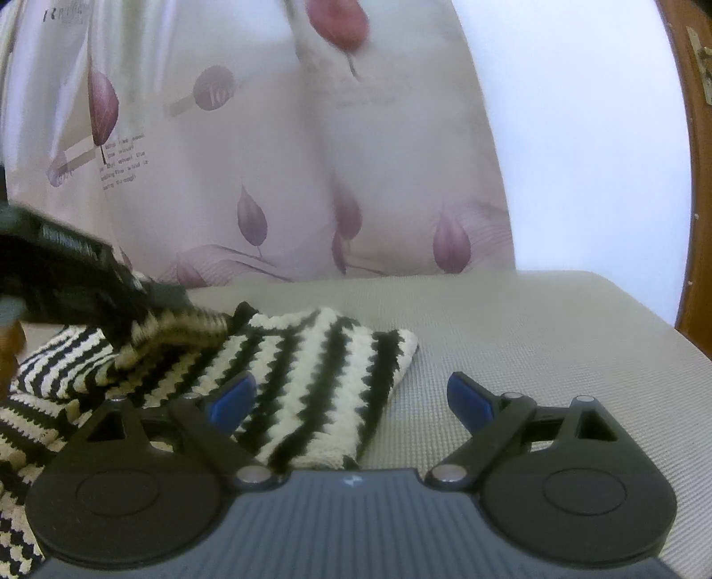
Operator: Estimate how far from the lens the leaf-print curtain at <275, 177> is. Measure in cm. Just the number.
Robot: 45.4
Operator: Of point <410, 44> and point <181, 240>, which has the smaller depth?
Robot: point <410, 44>
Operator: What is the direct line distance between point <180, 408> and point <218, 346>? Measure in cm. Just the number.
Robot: 22.9
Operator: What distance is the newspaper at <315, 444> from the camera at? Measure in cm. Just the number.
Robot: not found
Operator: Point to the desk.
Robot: <535, 320>
